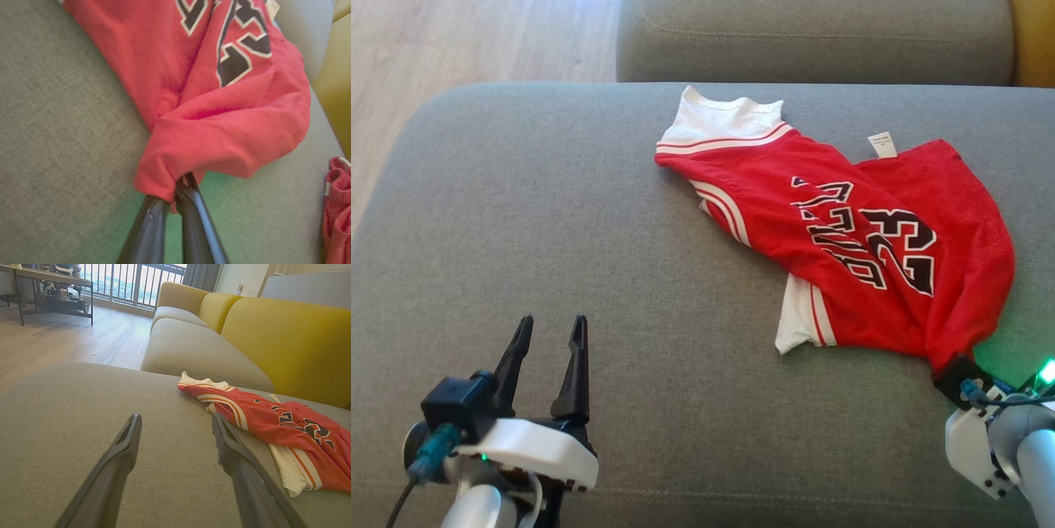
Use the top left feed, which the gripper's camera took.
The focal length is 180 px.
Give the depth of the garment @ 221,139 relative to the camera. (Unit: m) 0.094 m
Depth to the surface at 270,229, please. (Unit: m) 0.146 m
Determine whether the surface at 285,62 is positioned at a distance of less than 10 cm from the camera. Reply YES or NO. NO
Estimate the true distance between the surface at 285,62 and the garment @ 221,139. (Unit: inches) 5.5 in
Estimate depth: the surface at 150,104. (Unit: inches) 4.2 in
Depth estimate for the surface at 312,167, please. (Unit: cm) 21.5 cm
